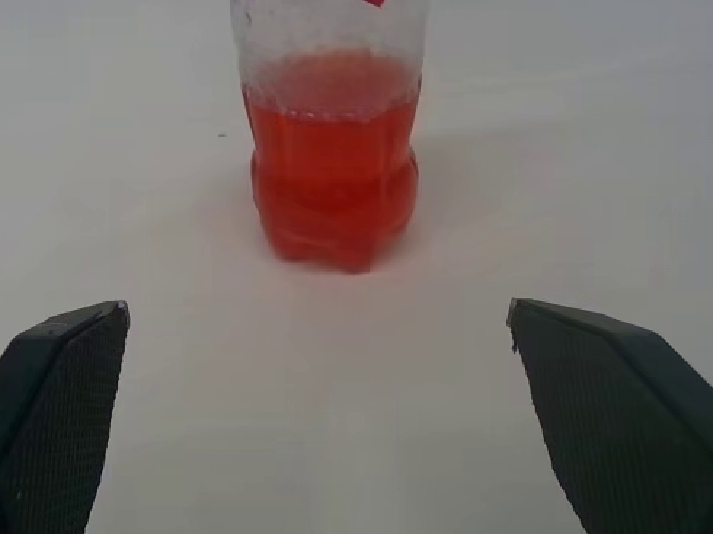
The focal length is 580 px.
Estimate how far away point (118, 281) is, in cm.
22.1
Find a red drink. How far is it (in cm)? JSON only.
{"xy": [332, 114], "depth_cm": 17.2}
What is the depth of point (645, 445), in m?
0.07
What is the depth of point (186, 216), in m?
0.25
